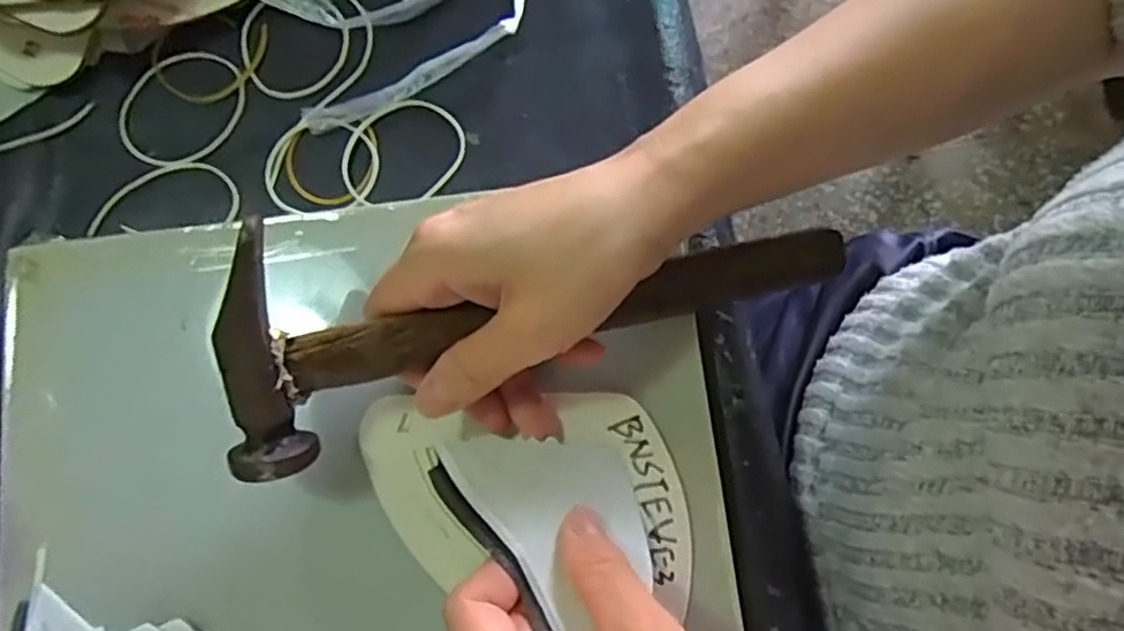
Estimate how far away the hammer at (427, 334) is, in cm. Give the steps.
Edge pixels: (226, 458), (842, 234)
Real size across the line of sight: about 25.0 cm
Apparent size = sqrt((842 - 226)^2 + (458 - 234)^2) = 655 px
Focal length: about 720 px
Distance = focal length * real size / apparent size = 720 * 25.0 / 655 = 27.5 cm
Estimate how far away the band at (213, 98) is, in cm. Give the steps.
Edge pixels: (119, 109), (243, 109)
Real size across the line of sight: about 5.9 cm
Apparent size = 243 - 119 = 124 px
Distance = focal length * real size / apparent size = 720 * 5.9 / 124 = 34.3 cm
